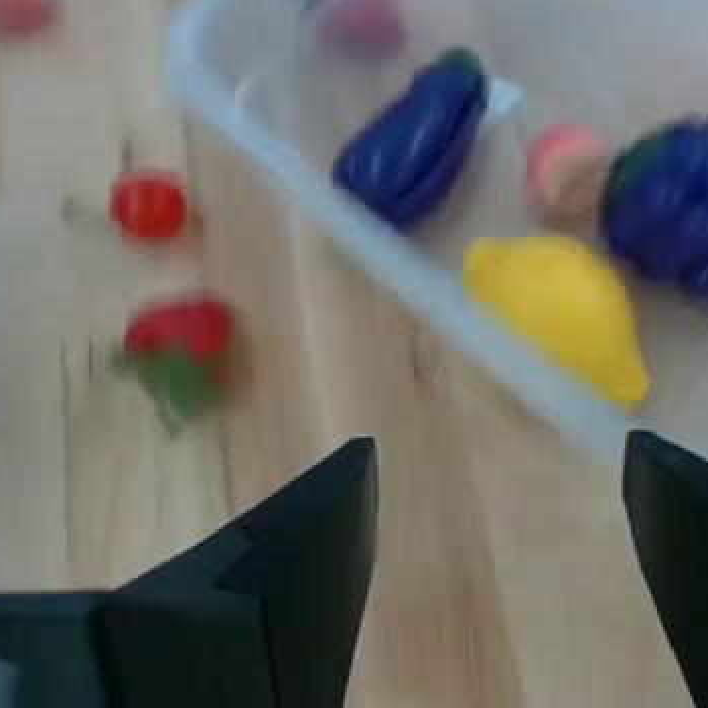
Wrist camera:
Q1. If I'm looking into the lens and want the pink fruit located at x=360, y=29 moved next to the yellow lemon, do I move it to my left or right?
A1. left

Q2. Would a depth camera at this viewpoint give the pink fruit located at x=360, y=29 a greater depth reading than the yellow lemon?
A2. yes

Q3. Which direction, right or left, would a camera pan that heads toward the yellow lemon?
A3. right

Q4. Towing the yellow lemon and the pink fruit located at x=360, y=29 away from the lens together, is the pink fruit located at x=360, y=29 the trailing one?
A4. no

